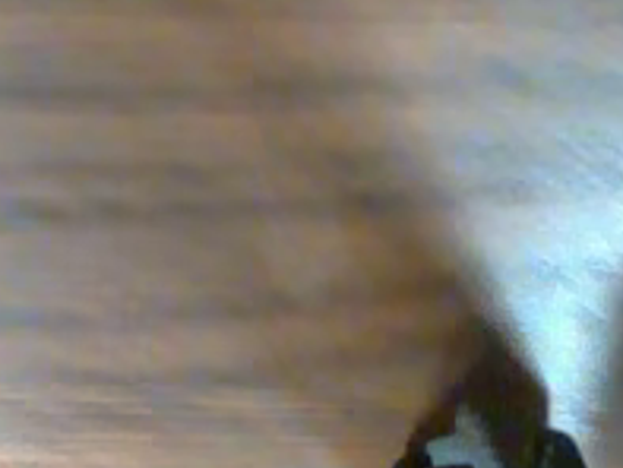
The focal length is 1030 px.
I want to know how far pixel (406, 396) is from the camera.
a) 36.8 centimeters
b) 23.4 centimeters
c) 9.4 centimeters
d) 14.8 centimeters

c) 9.4 centimeters

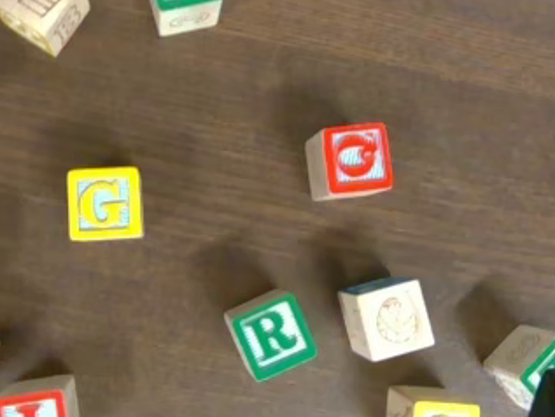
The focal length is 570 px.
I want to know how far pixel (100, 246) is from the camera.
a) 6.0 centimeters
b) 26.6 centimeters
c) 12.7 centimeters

b) 26.6 centimeters

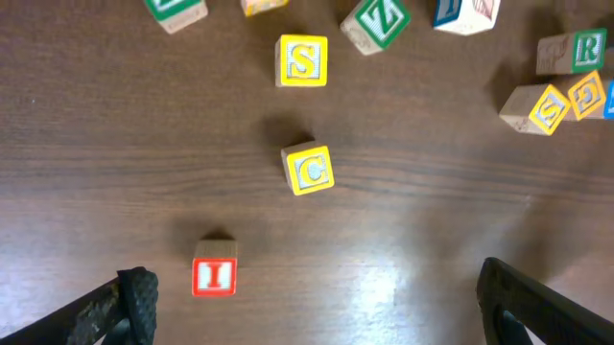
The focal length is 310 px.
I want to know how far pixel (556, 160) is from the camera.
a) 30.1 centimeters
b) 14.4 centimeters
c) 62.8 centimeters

a) 30.1 centimeters

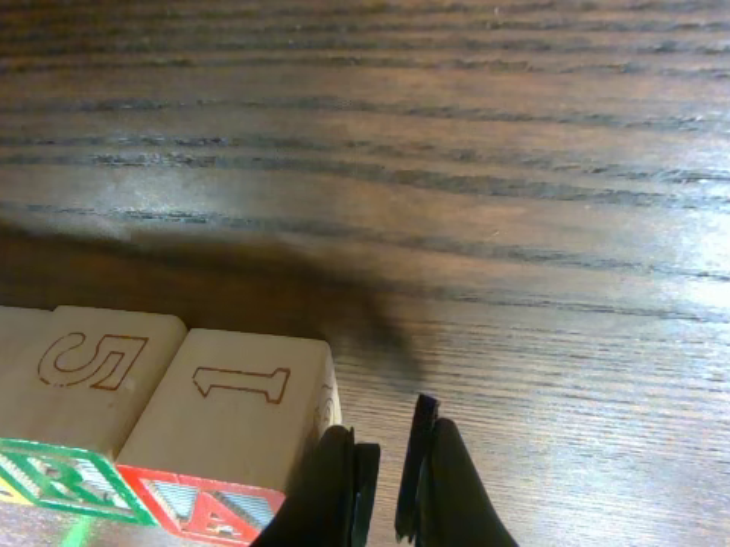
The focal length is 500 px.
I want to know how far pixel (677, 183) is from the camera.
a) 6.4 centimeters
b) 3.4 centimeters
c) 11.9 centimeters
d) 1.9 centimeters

a) 6.4 centimeters

